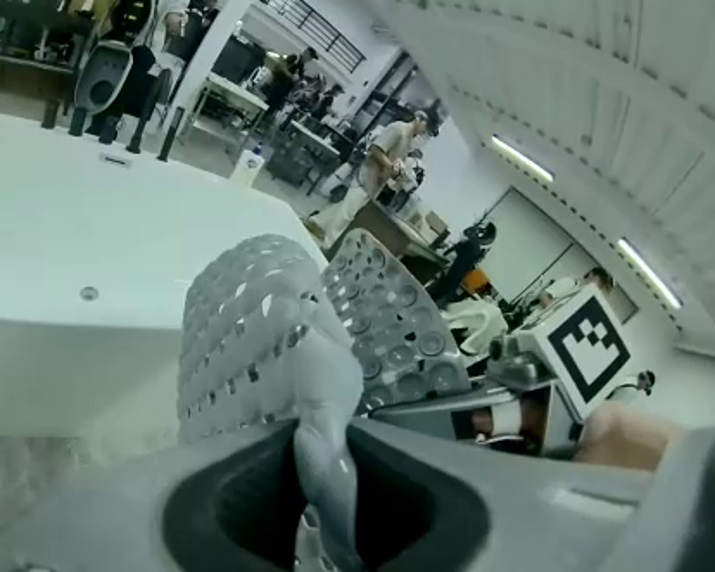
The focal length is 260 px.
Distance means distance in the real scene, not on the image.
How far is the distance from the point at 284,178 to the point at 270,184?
611mm

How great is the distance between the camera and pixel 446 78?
3667mm

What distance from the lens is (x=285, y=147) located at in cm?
327.9

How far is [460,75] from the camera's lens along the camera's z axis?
10.813 ft

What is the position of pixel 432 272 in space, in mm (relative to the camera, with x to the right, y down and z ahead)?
(617, -114, 2135)

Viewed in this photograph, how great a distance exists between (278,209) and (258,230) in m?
0.25

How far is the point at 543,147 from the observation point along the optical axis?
332.6 cm

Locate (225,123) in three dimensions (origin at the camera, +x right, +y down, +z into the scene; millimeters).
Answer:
(-1590, -2062, 2703)

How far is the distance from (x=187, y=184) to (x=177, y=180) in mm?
37

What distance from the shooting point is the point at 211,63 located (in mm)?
1968

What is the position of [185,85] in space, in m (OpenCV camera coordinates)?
(-1.717, -2.140, 1.978)

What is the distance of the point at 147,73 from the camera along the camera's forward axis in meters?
1.44

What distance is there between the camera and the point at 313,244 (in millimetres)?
1026

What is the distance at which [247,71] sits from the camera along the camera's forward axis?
2.48 m

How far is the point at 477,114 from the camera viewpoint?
4.12m
